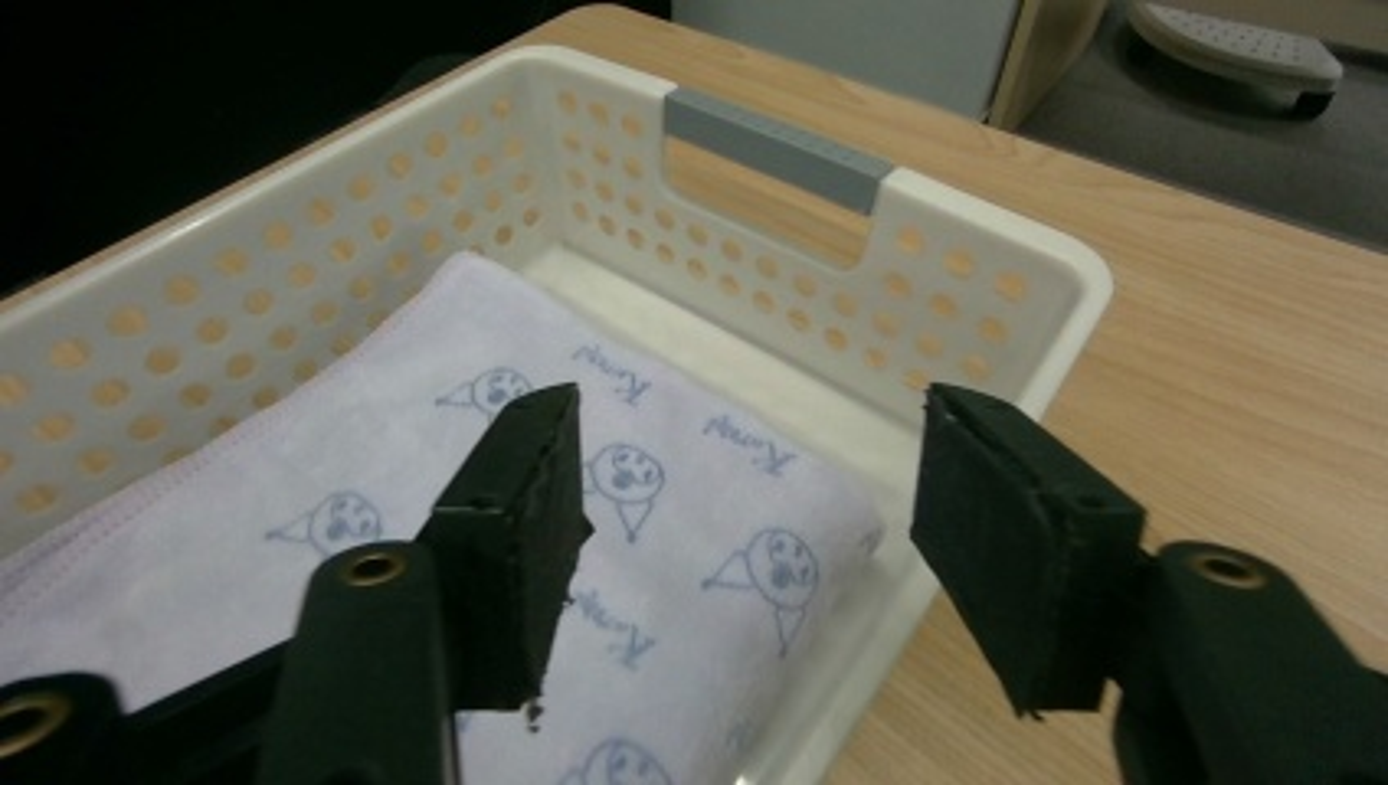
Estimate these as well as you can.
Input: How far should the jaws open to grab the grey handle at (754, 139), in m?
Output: I'd say 0.015 m.
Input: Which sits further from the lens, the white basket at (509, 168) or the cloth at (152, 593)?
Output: Farther: the white basket
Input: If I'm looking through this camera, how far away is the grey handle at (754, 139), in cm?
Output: Close to 21.4 cm.
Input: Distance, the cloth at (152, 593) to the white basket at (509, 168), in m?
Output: They're about 0.177 m apart.
